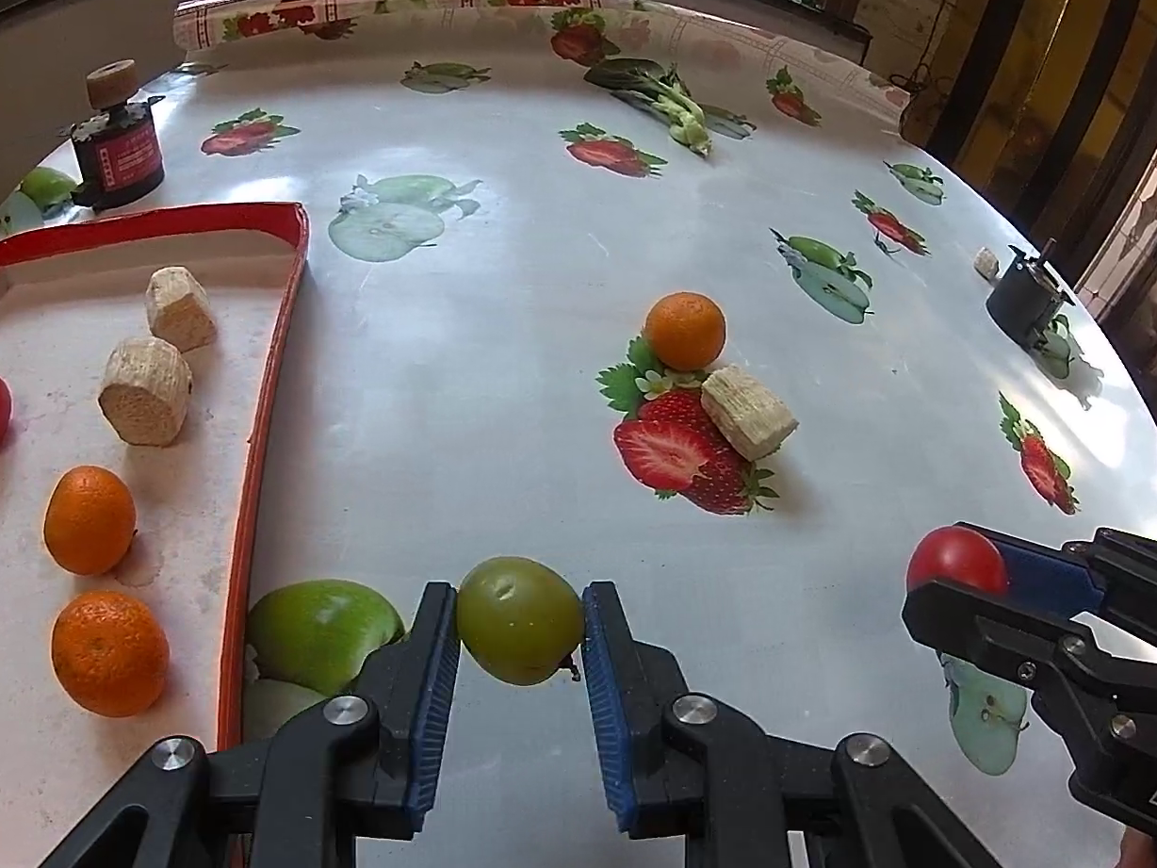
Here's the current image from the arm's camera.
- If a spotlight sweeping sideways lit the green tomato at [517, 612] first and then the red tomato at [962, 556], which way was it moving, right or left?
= right
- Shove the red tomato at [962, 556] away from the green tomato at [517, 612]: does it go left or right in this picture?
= right
